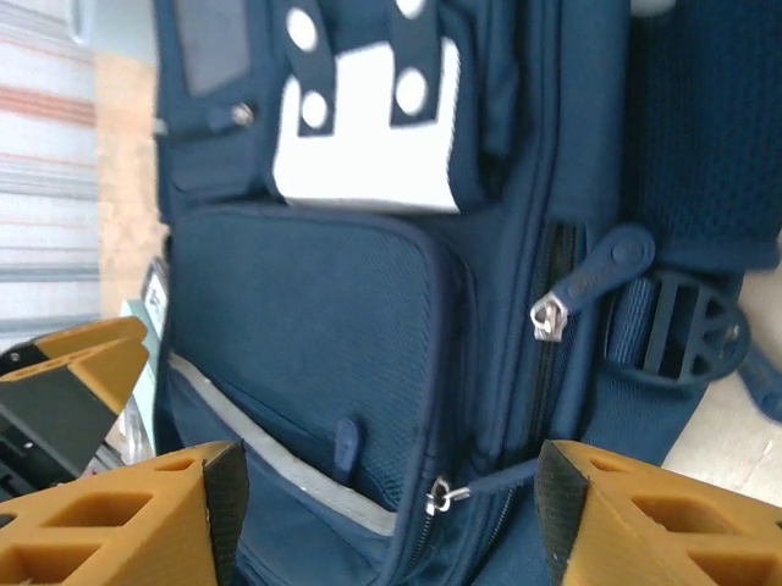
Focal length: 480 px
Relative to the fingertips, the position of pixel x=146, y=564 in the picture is lower.
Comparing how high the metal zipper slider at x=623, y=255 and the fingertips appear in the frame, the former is higher.
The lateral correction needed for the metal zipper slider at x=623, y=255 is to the right.
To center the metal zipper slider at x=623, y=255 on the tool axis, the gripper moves 64 mm right and 24 mm up.
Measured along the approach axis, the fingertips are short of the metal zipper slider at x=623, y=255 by 56 mm.
